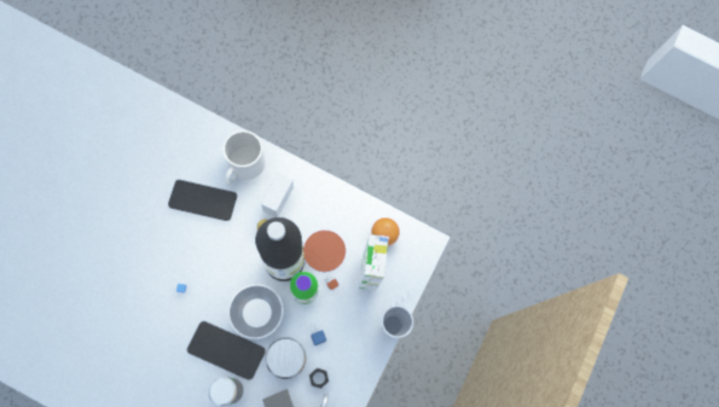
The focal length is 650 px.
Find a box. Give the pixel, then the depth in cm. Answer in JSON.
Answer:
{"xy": [374, 262], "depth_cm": 127.3}

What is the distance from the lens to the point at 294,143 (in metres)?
2.223

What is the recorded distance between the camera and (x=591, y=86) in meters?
2.355

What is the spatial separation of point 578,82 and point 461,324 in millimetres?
999

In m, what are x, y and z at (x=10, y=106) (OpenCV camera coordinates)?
(-0.798, -0.221, 1.508)

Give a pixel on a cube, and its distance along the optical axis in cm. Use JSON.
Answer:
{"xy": [279, 406], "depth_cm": 131.8}

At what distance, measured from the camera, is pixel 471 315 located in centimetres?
210.0

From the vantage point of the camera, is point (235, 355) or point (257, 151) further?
point (257, 151)

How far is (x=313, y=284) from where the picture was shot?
133.6cm

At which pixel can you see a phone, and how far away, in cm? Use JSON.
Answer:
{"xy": [226, 350], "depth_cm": 138.3}

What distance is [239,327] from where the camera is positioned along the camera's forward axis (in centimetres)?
138.6

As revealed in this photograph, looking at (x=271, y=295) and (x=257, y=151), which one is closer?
(x=271, y=295)

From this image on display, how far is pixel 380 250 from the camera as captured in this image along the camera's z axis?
1280 millimetres

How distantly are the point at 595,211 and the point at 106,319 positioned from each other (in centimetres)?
160.4

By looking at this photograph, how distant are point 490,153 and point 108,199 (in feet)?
4.272

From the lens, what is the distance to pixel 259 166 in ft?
4.762

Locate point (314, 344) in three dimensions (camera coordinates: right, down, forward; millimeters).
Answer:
(-95, 303, 1391)

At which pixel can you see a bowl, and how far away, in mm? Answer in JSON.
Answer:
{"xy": [255, 312], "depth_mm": 1412}

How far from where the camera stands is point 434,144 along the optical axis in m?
2.254

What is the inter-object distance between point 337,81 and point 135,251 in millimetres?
1095
